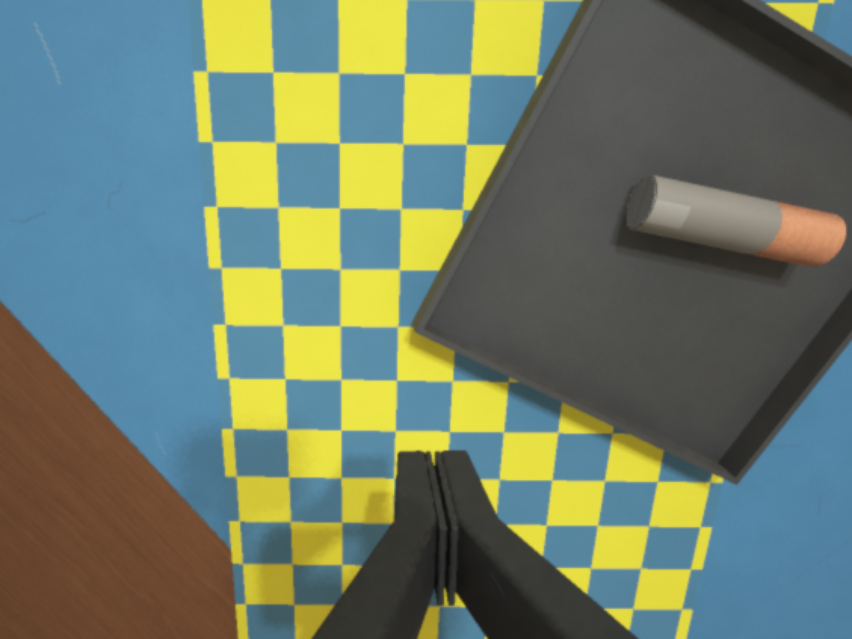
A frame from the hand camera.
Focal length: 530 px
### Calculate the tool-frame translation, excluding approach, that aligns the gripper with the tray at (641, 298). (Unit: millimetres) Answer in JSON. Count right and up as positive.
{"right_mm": 85, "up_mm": 32}

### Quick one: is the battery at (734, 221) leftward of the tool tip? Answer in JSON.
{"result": false}

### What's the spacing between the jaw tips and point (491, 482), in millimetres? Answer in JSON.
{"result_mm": 95}

